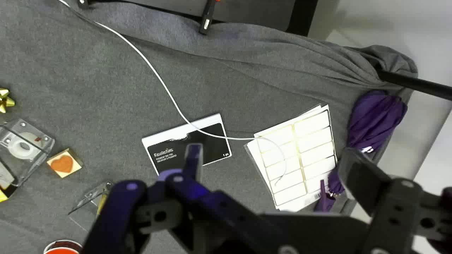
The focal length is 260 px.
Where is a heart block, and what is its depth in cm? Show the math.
Location: (65, 163)
Edge pixels: (59, 153), (70, 173)
Span in the image = √((70 - 59)² + (173 - 153)²) = 23 px
Physical span ≈ 5.3 cm
Distance from the camera = focal length · physical span / span in the image = 260 · 5.3 / 23 = 59.9 cm
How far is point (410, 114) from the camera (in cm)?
72.4
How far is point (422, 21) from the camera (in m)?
0.652
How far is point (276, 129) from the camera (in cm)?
68.0
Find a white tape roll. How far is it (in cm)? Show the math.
Location: (24, 151)
Edge pixels: (18, 158), (32, 133)
Span in the image = √((32 - 18)² + (158 - 133)²) = 29 px
Physical span ≈ 6.1 cm
Distance from the camera = focal length · physical span / span in the image = 260 · 6.1 / 29 = 54.7 cm
